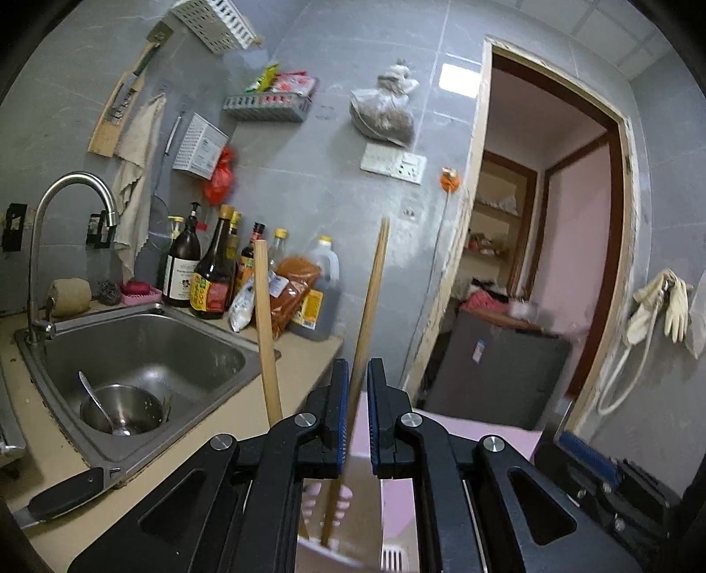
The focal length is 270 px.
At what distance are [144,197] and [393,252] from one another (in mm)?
622

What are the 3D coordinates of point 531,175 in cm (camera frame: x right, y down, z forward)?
(139.7, -96.4, 163.6)

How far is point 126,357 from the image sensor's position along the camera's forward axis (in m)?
0.402

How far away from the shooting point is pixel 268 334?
0.373 ft

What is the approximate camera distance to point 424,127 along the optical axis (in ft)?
2.090

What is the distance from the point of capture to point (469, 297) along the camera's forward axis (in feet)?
5.652

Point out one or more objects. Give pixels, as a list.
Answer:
- round wooden chopstick (369,309)

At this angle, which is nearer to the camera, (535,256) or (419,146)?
(419,146)

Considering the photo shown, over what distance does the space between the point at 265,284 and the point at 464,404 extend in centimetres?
122.8

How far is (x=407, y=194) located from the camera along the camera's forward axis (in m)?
0.667

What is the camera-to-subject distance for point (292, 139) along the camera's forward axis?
685mm

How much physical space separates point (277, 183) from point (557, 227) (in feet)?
5.497

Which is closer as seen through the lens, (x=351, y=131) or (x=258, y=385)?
(x=258, y=385)

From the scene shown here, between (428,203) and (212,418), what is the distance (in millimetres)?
664

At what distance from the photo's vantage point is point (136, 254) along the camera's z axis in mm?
443

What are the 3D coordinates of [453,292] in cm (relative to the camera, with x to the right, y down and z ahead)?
(71.6, -3.9, 186.4)

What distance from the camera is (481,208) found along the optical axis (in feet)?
6.015

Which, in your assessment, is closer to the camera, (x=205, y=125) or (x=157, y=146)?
(x=157, y=146)
